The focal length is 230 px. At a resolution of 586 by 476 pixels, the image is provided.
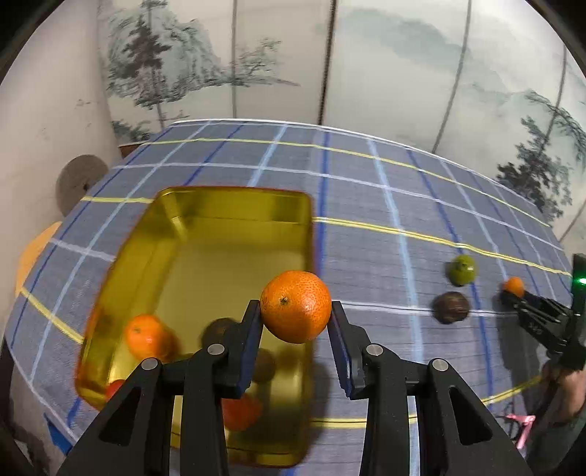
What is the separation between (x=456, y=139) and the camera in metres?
0.674

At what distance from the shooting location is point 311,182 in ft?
1.080

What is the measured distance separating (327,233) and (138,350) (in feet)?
0.747

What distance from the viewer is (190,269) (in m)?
0.214

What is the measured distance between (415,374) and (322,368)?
115 mm

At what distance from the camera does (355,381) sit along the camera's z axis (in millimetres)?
64

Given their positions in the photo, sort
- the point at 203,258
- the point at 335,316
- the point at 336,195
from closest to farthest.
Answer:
the point at 335,316, the point at 203,258, the point at 336,195

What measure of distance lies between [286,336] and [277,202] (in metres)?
0.167

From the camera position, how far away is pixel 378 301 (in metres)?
0.207

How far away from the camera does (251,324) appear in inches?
3.58

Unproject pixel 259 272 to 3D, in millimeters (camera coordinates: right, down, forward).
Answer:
(-33, 25, 219)

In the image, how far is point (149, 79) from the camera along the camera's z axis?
2.633 ft

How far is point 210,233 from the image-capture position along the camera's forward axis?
246 mm

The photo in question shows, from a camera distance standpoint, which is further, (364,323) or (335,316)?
(364,323)

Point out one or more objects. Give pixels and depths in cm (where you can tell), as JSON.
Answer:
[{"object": "wall", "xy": [44, 128]}, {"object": "mandarin", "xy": [295, 306], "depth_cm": 9.7}, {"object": "gold toffee tin", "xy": [234, 205], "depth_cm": 24.4}]

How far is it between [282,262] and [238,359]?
0.524 feet

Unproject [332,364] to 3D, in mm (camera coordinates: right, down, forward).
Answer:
(32, 97, 166)

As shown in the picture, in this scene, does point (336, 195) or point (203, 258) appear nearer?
point (203, 258)
